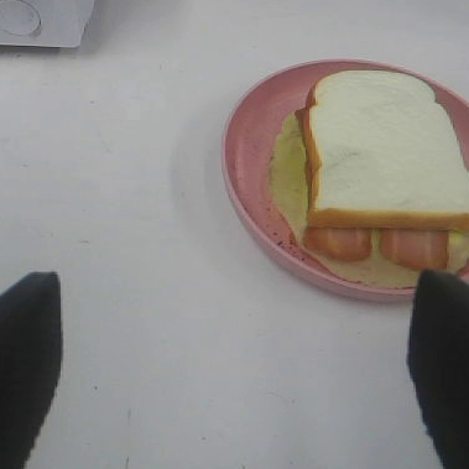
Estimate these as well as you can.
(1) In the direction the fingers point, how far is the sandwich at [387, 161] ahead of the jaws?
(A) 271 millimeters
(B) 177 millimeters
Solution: A
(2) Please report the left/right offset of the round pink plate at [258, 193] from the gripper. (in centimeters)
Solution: Right 2.0 centimeters.
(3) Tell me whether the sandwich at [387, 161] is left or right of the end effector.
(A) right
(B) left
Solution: A
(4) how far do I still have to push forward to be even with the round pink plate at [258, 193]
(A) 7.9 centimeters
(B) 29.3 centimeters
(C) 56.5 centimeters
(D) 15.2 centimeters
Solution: B
